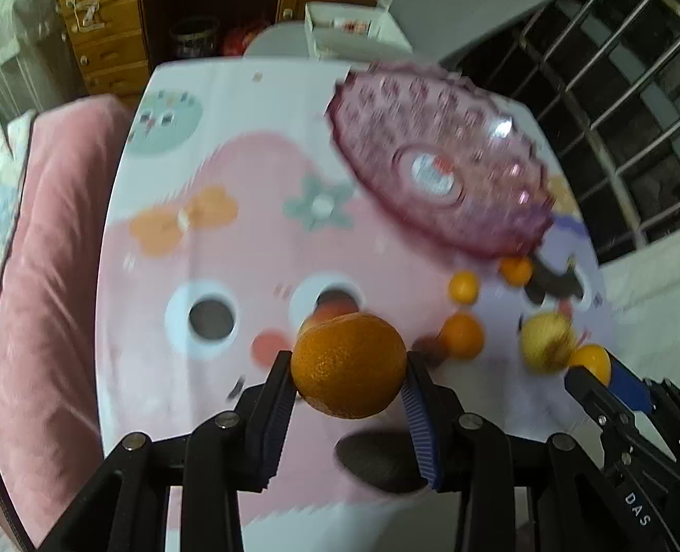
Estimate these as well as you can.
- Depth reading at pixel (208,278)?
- Approx. 26.9 centimeters.
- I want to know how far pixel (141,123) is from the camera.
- Approx. 30.5 centimeters.
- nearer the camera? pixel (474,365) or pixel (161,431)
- Pixel (161,431).
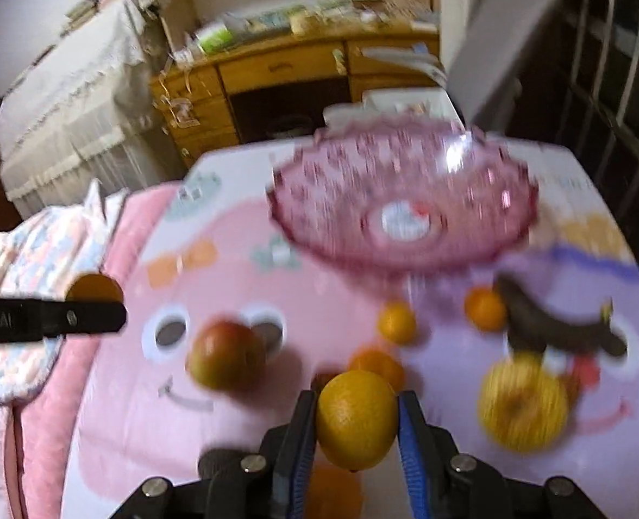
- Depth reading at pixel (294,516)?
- Approx. 5.8 centimeters.
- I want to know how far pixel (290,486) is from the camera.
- Approx. 6.4 centimeters.
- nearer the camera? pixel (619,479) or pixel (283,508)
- Pixel (283,508).
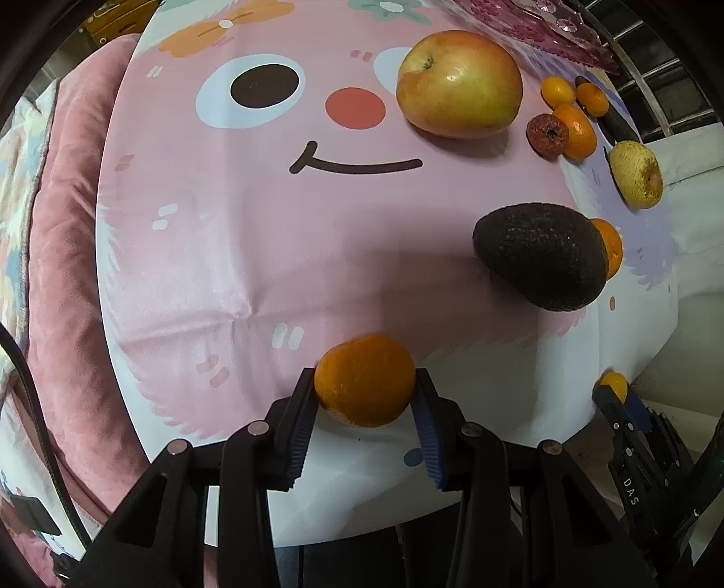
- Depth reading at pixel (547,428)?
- Approx. 15.8 centimeters.
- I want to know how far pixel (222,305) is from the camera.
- Approx. 12.0 centimeters.
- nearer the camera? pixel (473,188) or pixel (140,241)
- Pixel (140,241).
